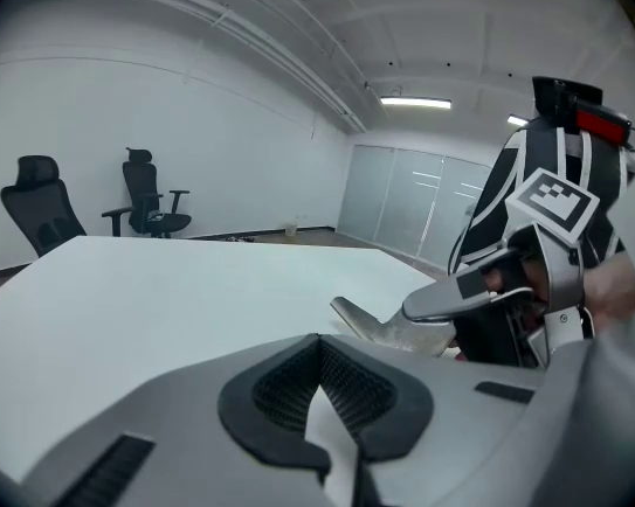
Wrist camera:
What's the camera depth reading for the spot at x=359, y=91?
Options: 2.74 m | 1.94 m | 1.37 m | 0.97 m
2.74 m

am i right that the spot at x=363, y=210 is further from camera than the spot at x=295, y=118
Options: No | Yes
Yes

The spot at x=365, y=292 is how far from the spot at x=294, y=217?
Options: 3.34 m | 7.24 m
3.34 m

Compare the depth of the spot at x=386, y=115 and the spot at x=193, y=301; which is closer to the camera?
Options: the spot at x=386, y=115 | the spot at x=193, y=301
the spot at x=193, y=301

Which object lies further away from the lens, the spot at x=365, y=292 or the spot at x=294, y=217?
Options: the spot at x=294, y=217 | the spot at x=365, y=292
the spot at x=294, y=217

